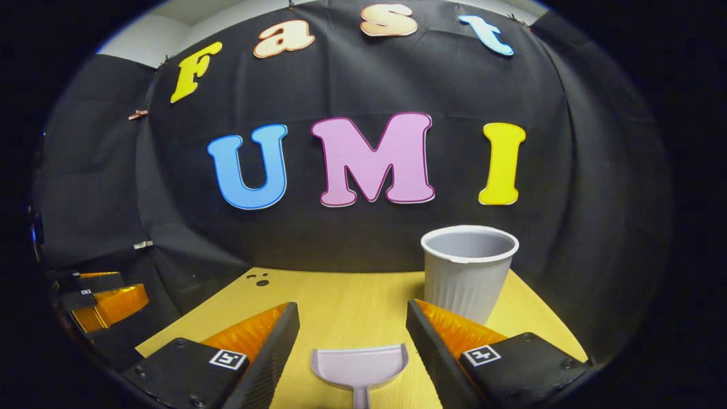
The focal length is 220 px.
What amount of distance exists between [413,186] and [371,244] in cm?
22.9

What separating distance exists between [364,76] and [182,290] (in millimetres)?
1029

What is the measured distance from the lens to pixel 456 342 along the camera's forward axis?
77mm

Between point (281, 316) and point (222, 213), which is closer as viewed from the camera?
point (281, 316)

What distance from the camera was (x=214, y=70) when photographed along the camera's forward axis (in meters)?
0.47

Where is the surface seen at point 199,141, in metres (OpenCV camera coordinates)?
(-0.554, -0.253, 0.556)

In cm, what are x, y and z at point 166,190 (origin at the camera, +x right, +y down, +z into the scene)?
(-76.1, -7.3, 58.4)

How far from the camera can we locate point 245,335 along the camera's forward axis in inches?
3.04

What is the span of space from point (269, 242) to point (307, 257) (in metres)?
0.14

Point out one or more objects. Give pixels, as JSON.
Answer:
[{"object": "garbage bin", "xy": [468, 271]}]

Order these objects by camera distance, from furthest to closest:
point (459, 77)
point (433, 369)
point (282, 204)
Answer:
point (282, 204), point (459, 77), point (433, 369)

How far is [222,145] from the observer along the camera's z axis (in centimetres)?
55.6

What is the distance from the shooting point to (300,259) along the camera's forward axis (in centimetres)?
68.0

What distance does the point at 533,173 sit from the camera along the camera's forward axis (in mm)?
507

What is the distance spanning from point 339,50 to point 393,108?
0.25m

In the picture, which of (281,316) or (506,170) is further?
(506,170)

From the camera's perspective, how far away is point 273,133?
1.792ft

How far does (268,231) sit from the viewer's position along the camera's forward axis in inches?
25.45
